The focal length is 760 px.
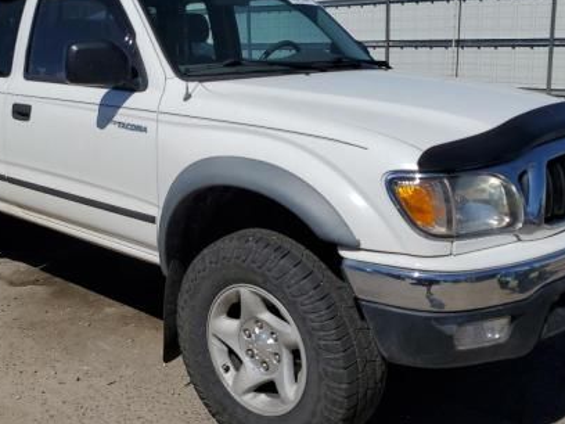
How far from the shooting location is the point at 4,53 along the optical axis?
13.7 ft

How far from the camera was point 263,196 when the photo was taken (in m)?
2.80

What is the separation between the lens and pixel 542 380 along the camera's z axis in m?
3.64

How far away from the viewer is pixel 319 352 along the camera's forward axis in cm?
266

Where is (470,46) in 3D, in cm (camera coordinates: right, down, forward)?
(370, -327, 1518)

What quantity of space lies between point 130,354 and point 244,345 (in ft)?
3.72

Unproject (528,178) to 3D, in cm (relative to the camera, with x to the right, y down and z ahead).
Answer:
(84, -12, 265)

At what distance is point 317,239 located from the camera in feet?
9.37

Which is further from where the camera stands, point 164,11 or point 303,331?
point 164,11

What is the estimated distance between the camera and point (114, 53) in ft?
10.7

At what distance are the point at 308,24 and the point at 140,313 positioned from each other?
1.94 meters

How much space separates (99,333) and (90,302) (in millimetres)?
486

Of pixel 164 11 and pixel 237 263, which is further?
pixel 164 11

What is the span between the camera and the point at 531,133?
8.96 feet

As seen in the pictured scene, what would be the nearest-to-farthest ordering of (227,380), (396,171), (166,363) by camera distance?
(396,171)
(227,380)
(166,363)

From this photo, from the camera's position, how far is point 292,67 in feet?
12.3

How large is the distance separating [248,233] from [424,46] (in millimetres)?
13646

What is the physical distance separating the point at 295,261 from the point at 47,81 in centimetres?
189

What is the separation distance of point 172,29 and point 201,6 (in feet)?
1.27

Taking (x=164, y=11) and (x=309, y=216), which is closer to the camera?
(x=309, y=216)

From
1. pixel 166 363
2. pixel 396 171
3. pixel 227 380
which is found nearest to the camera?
pixel 396 171

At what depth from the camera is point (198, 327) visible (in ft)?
10.2

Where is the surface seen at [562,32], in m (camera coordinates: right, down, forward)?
(5.07, -3.25, 13.99)
